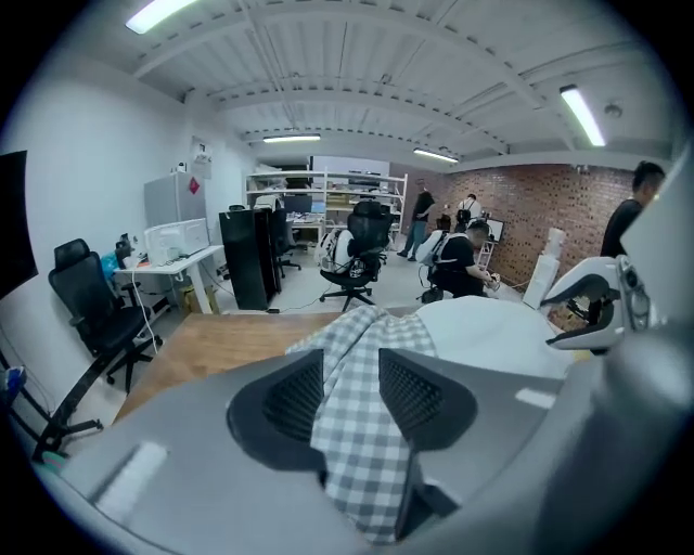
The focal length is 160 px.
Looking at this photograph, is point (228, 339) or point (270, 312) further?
point (270, 312)

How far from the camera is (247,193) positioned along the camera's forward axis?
2.993m

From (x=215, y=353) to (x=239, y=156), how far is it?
12.529 ft

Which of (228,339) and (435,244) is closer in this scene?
(228,339)

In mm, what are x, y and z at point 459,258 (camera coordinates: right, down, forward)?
(1032, -137, 1379)

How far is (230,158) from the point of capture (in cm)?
220.6

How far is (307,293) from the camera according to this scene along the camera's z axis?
1899mm

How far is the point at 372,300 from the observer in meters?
1.830

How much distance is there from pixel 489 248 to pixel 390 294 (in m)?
2.482

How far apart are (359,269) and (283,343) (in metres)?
1.161

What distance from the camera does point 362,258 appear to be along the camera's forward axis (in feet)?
5.089

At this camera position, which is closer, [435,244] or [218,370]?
[218,370]

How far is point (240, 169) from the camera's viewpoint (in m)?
2.618

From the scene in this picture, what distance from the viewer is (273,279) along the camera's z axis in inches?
70.17

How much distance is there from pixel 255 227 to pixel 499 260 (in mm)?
3892

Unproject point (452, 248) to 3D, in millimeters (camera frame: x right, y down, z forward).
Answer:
(987, -234, 1417)

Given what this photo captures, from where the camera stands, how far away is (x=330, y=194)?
3368mm
